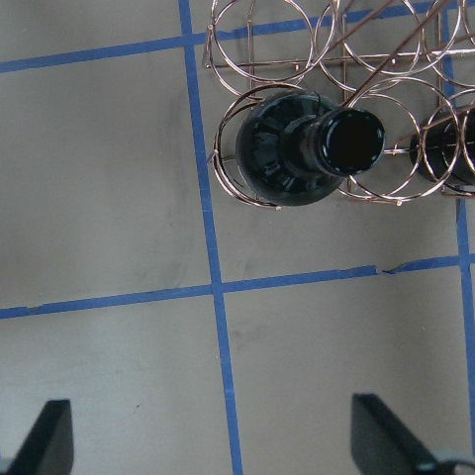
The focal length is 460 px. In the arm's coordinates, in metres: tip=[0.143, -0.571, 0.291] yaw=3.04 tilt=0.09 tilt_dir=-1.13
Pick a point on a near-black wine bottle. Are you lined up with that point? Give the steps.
Near-black wine bottle: at (301, 143)
Spot straight below the gripper: (202, 292)
Offset right in the picture: about 0.047 m
Offset up in the picture: about 0.102 m
Picture right, in the arm's axes = (cos(yaw), sin(yaw)) = (cos(3.04), sin(3.04)) = (-0.995, 0.101)
Picture up, in the arm's axes = (-sin(yaw), cos(yaw)) = (-0.101, -0.995)
Move = offset right * picture right + offset up * picture up = 0.047 * (-0.995, 0.101) + 0.102 * (-0.101, -0.995) = (-0.057, -0.097) m
Goal = tip + move = (0.143, -0.571) + (-0.057, -0.097) = (0.086, -0.668) m
Distance to move = sqrt((-0.057)^2 + (-0.097)^2) = 0.113 m
Lined up (within 0.02 m)? 0.113 >= 0.02, so no
